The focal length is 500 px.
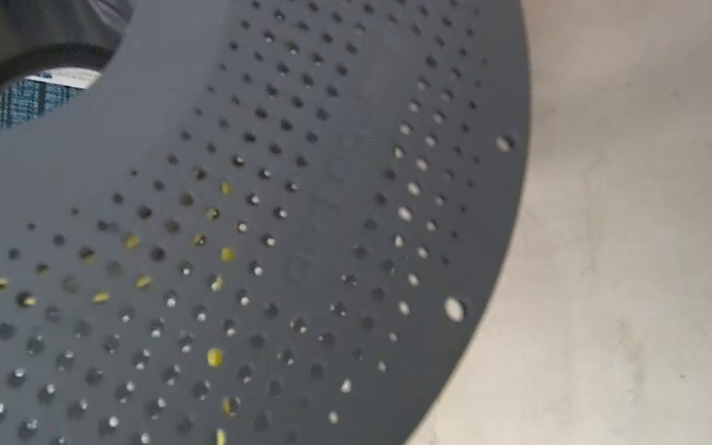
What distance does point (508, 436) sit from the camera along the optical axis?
23.2 centimetres

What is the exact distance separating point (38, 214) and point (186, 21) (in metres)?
0.037

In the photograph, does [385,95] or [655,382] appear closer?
[385,95]

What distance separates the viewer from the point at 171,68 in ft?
0.246

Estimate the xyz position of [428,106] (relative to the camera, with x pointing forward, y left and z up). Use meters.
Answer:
(0.084, -0.010, 0.017)

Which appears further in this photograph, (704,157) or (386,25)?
(704,157)

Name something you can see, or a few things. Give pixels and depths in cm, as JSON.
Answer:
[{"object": "flange", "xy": [7, 343], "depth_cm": 5.7}]

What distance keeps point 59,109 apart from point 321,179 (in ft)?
0.134

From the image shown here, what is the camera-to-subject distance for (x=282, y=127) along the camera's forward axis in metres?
0.076

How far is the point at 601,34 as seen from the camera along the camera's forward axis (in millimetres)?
213

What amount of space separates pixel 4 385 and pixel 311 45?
0.064 meters

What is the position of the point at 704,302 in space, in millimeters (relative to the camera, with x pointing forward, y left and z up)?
(181, -104, -24)

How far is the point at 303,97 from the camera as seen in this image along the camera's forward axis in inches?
3.09

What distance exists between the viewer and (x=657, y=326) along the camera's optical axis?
19.0 cm

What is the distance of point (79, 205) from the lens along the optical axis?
0.214 feet

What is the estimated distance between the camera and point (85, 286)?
6.2cm

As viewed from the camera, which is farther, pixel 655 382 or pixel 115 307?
pixel 655 382

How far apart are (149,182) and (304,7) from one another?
0.124 ft
